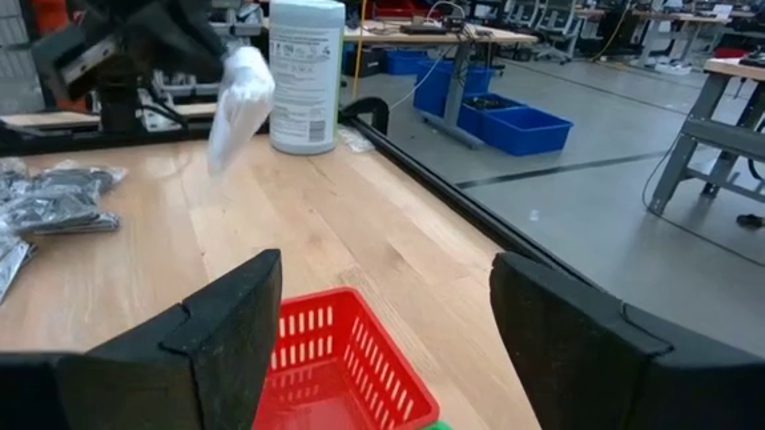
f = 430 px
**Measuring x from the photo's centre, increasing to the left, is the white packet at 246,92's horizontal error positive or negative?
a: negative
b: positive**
b

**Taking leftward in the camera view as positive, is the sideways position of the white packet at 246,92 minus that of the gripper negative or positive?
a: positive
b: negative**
a

